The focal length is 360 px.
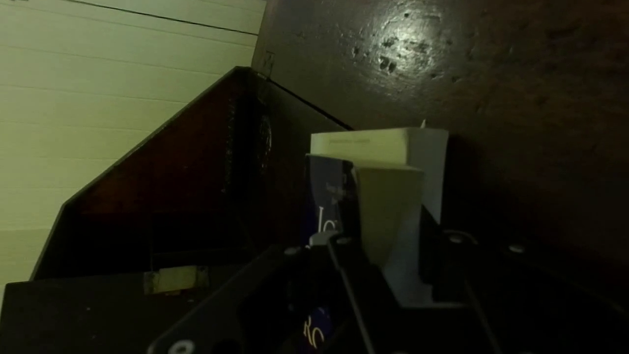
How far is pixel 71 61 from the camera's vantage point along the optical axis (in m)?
0.862

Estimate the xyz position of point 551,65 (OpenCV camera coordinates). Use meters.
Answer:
(0.094, -0.046, 0.146)

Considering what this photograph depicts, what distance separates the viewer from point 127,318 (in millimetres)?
268

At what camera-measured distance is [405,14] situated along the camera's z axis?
0.231 meters

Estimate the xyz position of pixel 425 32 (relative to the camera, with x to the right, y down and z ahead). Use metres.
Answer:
(0.064, -0.087, 0.213)

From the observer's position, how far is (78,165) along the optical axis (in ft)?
3.093

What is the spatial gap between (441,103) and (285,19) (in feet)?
1.007

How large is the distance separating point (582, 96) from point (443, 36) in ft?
0.282

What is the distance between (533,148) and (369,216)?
2.94 inches

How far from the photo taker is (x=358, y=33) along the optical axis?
0.281 m

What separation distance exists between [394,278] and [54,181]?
3.474 ft

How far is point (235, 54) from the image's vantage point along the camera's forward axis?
3.320 ft

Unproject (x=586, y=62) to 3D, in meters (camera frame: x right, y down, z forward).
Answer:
(0.100, -0.043, 0.134)

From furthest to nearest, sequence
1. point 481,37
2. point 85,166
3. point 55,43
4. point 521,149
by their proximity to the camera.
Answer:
1. point 85,166
2. point 55,43
3. point 481,37
4. point 521,149

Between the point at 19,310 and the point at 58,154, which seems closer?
the point at 19,310

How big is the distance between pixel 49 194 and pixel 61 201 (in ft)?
0.100

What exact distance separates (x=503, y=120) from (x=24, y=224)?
1151 millimetres

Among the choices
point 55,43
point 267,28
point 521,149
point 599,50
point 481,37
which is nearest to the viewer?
point 599,50

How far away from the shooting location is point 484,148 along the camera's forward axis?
17.2 centimetres

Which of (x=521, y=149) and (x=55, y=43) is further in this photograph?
(x=55, y=43)

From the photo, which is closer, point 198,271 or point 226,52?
point 198,271

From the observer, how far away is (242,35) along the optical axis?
3.291ft

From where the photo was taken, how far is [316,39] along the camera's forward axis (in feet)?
1.157
